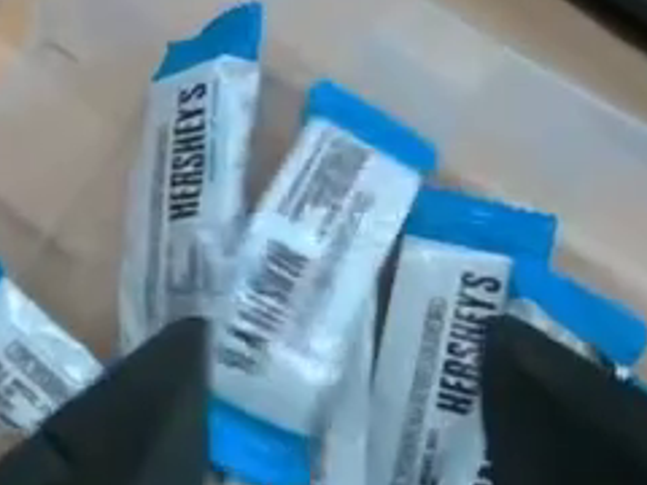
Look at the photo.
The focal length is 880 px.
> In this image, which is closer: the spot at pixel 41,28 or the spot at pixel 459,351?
That's the spot at pixel 459,351.
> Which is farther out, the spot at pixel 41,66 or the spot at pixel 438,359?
I'd go with the spot at pixel 41,66.
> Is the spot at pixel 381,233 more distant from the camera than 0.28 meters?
no
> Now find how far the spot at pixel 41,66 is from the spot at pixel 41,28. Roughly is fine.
That's roughly 0.01 meters.
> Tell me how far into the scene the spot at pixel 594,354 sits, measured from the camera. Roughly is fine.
That's 0.19 meters.
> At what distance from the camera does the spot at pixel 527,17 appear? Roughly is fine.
Approximately 0.22 meters.
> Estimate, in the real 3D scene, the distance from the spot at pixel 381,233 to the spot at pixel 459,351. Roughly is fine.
It comes to 0.03 meters.
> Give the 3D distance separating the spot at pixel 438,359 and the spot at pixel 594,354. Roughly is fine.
Just about 0.04 meters.
